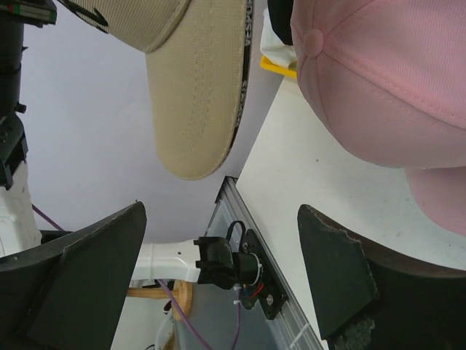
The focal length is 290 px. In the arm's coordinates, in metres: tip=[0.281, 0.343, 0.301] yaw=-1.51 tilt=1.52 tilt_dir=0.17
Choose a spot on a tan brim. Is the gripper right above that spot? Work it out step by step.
Tan brim: at (194, 72)
Spot straight below the gripper: right of the image
Gap right in the image: about 0.039 m, after correcting for the viewing angle (in raw pixels, the point is left of the landing spot)
Gap up in the image: about 0.046 m
Image right, in the arm's axes = (cos(yaw), sin(yaw)) = (cos(-1.51), sin(-1.51)) = (0.061, -0.998)
Image up, in the arm's axes = (-sin(yaw), cos(yaw)) = (0.998, 0.061)
Move = gap right * image right + gap up * image up = 0.039 * (0.061, -0.998) + 0.046 * (0.998, 0.061) = (0.048, -0.036) m
Goal = tip + move = (0.281, 0.343) + (0.048, -0.036) = (0.329, 0.307) m
Distance to move = sqrt(0.048^2 + (-0.036)^2) = 0.060 m
Lined up (within 0.02 m)? 0.060 >= 0.02, so no
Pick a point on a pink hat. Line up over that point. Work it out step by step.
Pink hat: at (382, 62)
Spot straight below the gripper: right of the image
Gap right in the image: about 0.080 m, after correcting for the viewing angle (in raw pixels, the point is left of the landing spot)
Gap up in the image: about 0.058 m
Image right, in the arm's axes = (cos(yaw), sin(yaw)) = (cos(-1.51), sin(-1.51)) = (0.061, -0.998)
Image up, in the arm's axes = (-sin(yaw), cos(yaw)) = (0.998, 0.061)
Move = gap right * image right + gap up * image up = 0.080 * (0.061, -0.998) + 0.058 * (0.998, 0.061) = (0.063, -0.076) m
Goal = tip + move = (0.281, 0.343) + (0.063, -0.076) = (0.344, 0.267) m
Distance to move = sqrt(0.063^2 + (-0.076)^2) = 0.099 m
Lined up already (within 0.02 m)? 0.099 >= 0.02, so no
